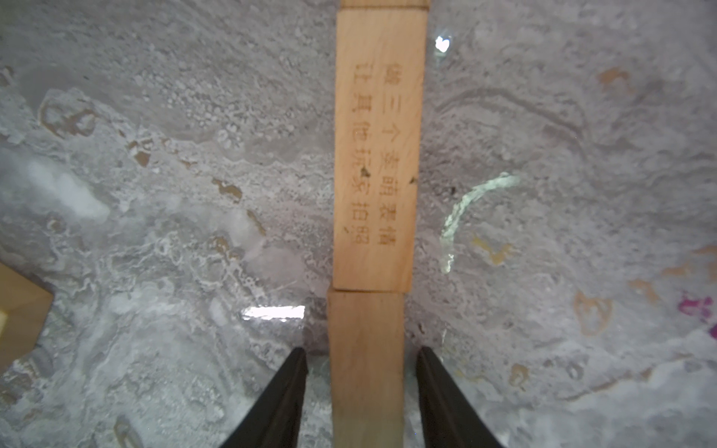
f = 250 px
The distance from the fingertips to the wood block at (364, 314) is 1.0 inches.
